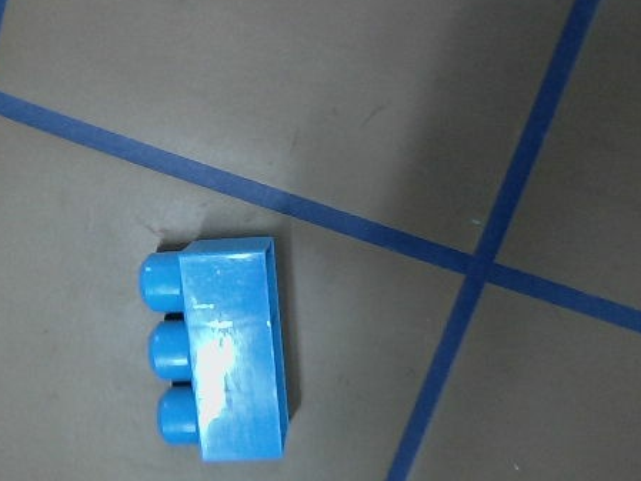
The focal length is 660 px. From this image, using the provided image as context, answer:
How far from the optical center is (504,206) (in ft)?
0.976

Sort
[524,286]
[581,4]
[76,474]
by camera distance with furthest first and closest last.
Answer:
1. [76,474]
2. [524,286]
3. [581,4]

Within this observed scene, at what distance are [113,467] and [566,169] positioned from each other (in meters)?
0.261

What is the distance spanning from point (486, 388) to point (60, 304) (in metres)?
0.207

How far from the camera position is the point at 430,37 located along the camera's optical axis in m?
0.284

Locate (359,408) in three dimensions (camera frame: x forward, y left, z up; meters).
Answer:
(0.320, -0.019, -0.083)

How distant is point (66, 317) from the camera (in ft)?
1.026

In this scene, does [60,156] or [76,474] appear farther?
[76,474]

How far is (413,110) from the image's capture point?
11.44 inches

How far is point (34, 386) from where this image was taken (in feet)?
1.050

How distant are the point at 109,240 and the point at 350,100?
0.126m

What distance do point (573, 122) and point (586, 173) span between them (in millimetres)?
24

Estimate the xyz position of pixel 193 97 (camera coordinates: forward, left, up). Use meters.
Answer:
(0.291, 0.055, 0.062)

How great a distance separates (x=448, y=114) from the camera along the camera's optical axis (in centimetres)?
29.1

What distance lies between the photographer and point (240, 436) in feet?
0.947

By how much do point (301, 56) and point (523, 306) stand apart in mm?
152

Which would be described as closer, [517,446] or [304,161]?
[304,161]

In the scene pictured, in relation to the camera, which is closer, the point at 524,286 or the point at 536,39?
the point at 536,39

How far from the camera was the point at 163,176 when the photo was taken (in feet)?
0.979

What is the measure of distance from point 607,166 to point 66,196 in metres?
0.243

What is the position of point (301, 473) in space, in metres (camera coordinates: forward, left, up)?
(0.327, 0.009, -0.117)

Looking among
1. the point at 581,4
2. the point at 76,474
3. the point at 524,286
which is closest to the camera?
the point at 581,4

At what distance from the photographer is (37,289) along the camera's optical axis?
1.017ft
